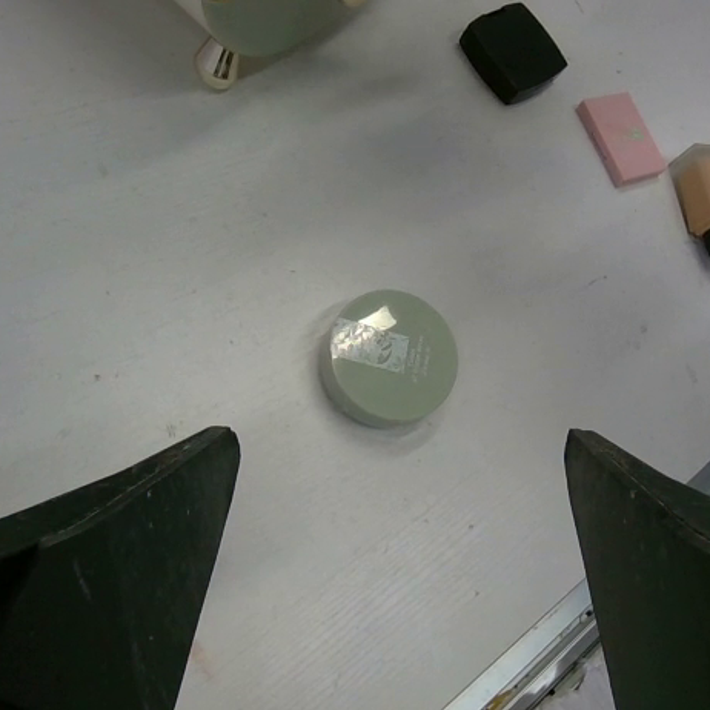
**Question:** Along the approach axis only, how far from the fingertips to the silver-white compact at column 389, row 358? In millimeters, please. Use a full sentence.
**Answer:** In the gripper's forward direction, the gap from the tips to the silver-white compact at column 389, row 358 measures 137 mm.

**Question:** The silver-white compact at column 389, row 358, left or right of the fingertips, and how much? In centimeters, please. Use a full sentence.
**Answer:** Measured sideways from the fingers, the position of the silver-white compact at column 389, row 358 is 1.3 cm to the left.

